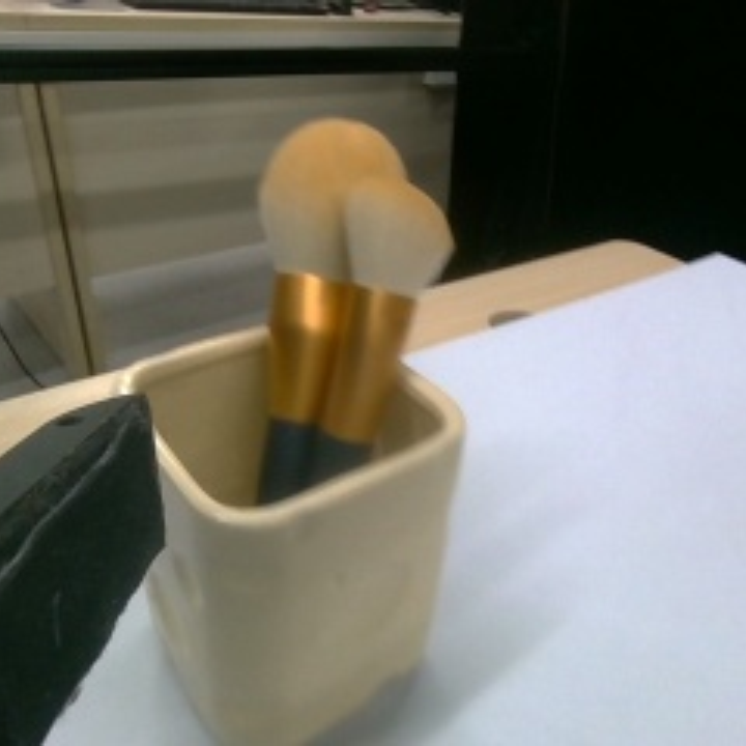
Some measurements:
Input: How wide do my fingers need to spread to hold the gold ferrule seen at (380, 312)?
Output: 1.9 centimeters
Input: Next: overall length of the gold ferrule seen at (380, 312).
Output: 4.6 centimeters
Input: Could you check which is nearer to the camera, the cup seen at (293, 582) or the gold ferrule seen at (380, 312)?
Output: The cup
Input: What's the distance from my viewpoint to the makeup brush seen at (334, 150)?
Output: 20.1 centimeters
